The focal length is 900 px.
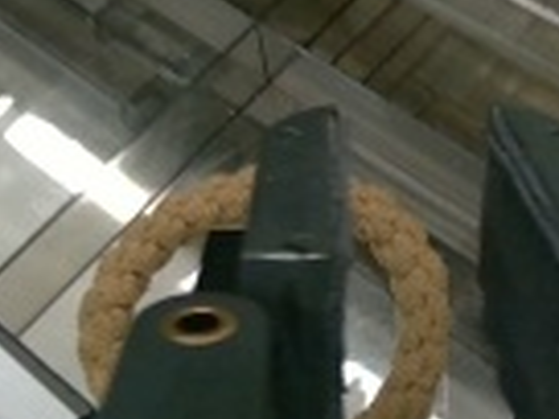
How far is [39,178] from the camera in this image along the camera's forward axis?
250 mm

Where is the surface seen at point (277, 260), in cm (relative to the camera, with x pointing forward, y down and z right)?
(7.7, 0.4, 0.0)

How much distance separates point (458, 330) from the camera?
213 millimetres

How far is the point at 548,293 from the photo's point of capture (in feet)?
0.26

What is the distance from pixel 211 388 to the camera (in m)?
0.06

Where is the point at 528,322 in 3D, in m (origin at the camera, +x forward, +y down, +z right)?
(0.085, 0.011, 0.024)

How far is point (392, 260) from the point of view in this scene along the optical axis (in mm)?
123

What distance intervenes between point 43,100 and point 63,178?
0.095 ft

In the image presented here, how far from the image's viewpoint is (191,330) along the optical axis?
0.236 feet

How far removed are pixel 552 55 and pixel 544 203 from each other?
0.164 ft

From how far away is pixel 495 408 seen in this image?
20.8 cm

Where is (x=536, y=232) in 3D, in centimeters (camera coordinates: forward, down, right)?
(8.1, 0.2, 2.4)

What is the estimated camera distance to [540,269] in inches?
3.18

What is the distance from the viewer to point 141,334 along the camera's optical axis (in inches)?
2.76
